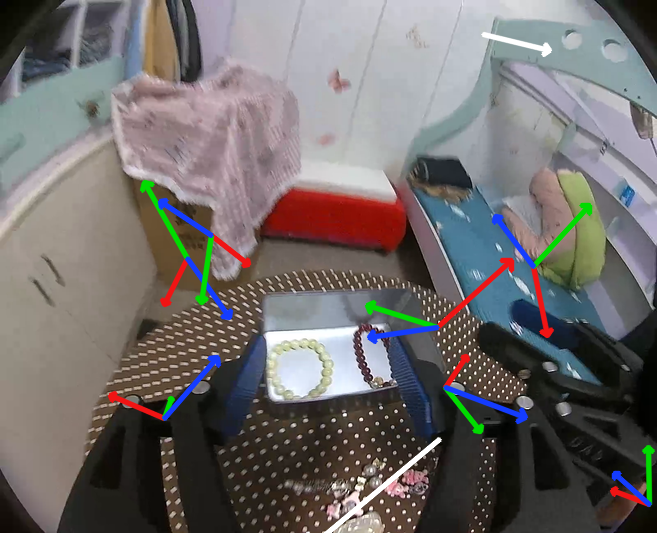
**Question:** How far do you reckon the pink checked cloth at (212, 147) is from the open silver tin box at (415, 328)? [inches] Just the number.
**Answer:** 26.6

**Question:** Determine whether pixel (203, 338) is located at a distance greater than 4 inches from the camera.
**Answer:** Yes

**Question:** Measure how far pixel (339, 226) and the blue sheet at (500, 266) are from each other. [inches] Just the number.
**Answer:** 33.1

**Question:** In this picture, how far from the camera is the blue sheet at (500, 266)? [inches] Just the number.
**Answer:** 37.6

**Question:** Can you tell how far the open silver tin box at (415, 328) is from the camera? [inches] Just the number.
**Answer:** 9.2

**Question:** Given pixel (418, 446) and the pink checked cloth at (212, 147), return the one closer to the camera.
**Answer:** pixel (418, 446)

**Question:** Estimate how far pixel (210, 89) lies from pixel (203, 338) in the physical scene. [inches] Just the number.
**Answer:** 46.7

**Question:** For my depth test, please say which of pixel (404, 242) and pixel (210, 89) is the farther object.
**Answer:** pixel (404, 242)

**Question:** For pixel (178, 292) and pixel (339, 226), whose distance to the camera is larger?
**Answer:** pixel (339, 226)

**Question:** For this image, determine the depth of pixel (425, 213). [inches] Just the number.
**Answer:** 45.6

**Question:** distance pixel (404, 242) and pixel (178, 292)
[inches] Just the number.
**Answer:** 54.7

